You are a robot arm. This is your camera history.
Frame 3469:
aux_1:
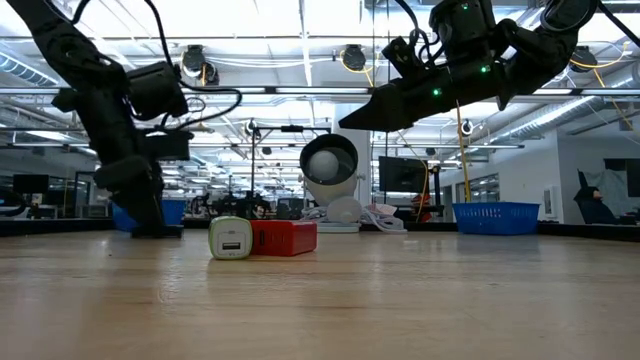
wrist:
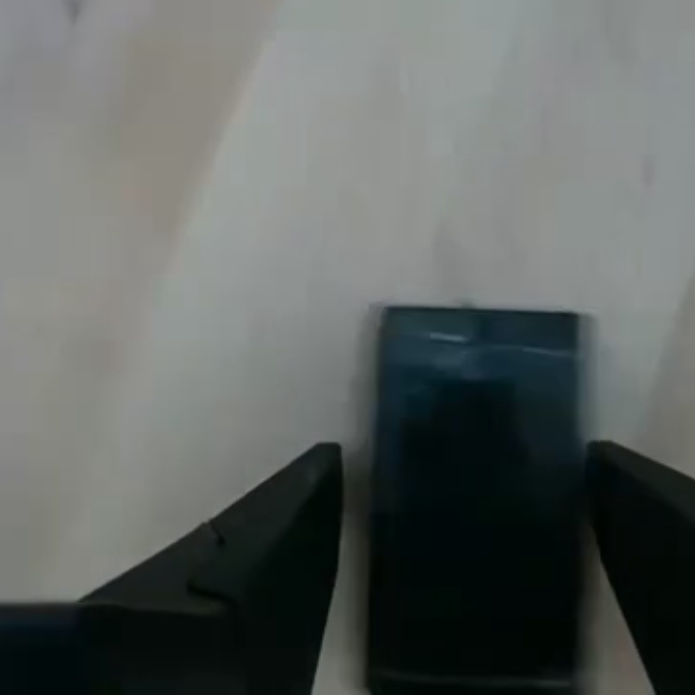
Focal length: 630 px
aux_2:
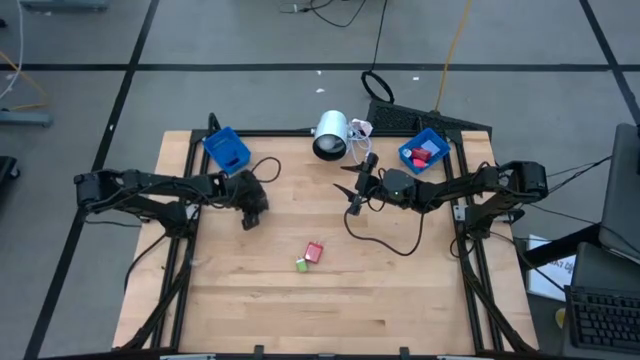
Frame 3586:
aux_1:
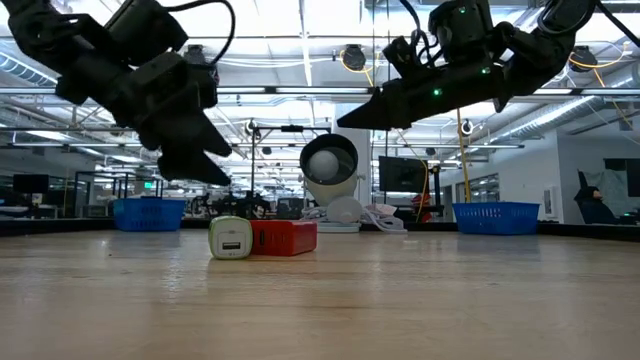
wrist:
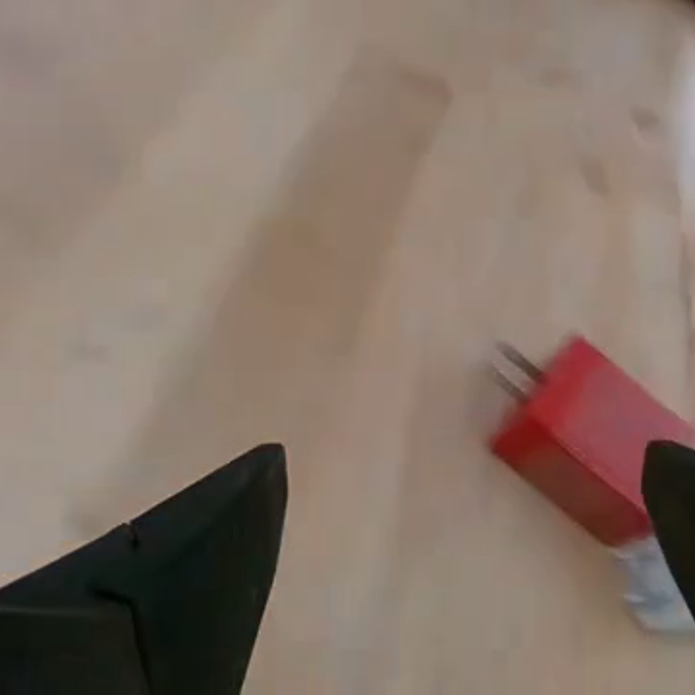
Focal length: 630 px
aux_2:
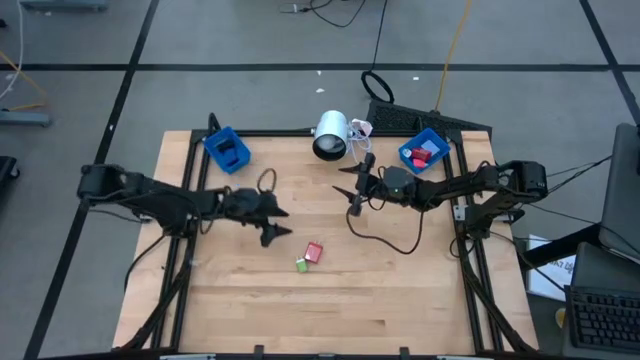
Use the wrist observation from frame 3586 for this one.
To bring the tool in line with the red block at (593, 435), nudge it right.
